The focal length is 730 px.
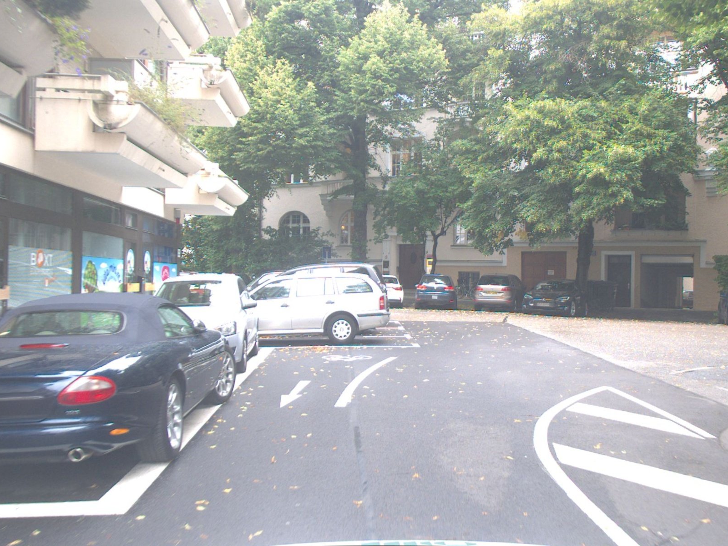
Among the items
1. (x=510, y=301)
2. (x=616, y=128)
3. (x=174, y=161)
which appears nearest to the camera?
(x=174, y=161)

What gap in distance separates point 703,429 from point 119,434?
556cm

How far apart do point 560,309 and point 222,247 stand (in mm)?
20411

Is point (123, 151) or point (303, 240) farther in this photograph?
point (303, 240)

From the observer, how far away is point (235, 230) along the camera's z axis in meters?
38.8

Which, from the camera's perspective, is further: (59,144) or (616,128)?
(616,128)

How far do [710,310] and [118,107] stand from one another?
2956cm

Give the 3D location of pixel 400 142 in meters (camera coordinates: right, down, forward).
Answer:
(2.15, -7.29, 42.87)

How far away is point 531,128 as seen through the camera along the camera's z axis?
26.9 meters

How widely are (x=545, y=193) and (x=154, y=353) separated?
23944 millimetres

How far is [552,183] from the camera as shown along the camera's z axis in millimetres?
26361

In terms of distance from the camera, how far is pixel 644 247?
120 feet

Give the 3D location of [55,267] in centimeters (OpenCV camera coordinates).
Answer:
(-544, -9, 1309)

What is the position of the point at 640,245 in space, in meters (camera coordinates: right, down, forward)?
(13.92, -1.33, 36.71)

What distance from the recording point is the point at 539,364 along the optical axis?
12.3m

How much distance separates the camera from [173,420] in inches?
231

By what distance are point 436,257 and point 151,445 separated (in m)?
30.1

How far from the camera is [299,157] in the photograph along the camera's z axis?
121ft

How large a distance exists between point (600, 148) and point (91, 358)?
2365cm

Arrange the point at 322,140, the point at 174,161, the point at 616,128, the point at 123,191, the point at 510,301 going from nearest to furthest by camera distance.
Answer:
1. the point at 174,161
2. the point at 123,191
3. the point at 616,128
4. the point at 510,301
5. the point at 322,140

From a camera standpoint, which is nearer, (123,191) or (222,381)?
(222,381)

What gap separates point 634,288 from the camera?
36.8 m

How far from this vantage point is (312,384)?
9.90 m
